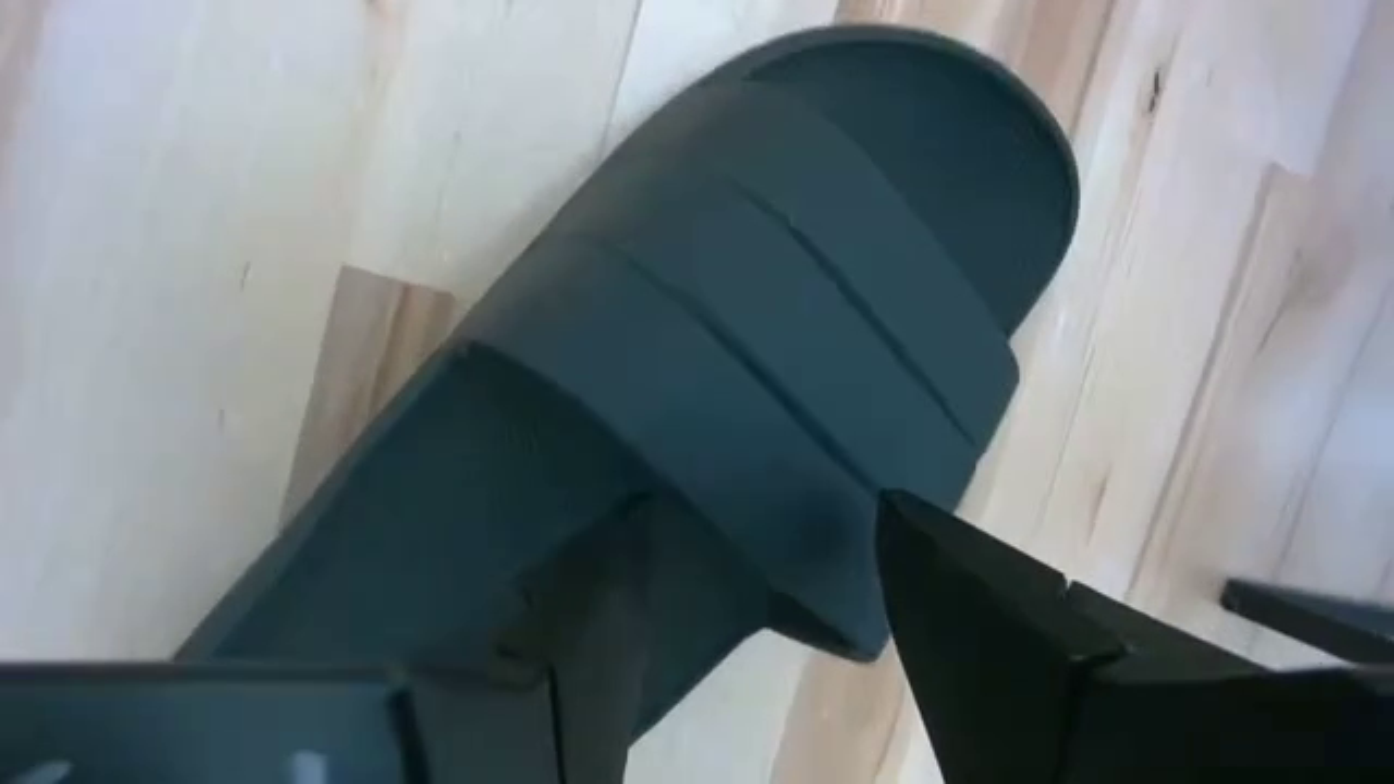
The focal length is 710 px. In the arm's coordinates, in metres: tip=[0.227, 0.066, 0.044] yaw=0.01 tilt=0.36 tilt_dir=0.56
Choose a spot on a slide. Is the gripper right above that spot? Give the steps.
Slide: pixel (719, 414)
Where the gripper would land: (763, 510)
Error right in the image ~ -0.007 m
Error up in the image ~ 0.015 m
Image right, in the arm's axes = (cos(yaw), sin(yaw)) = (cos(0.01), sin(0.01)) = (1.000, 0.010)
Image up, in the arm's axes = (-sin(yaw), cos(yaw)) = (-0.010, 1.000)
Move = error right * image right + error up * image up = -0.007 * (1.000, 0.010) + 0.015 * (-0.010, 1.000) = (-0.007, 0.015) m
New position = tip + move = (0.227, 0.066) + (-0.007, 0.015) = (0.220, 0.081) m
Length of the move = sqrt((-0.007)**2 + 0.015**2) = 0.017 m
Lined up (within 0.02 m)? 0.017 < 0.02, so yes
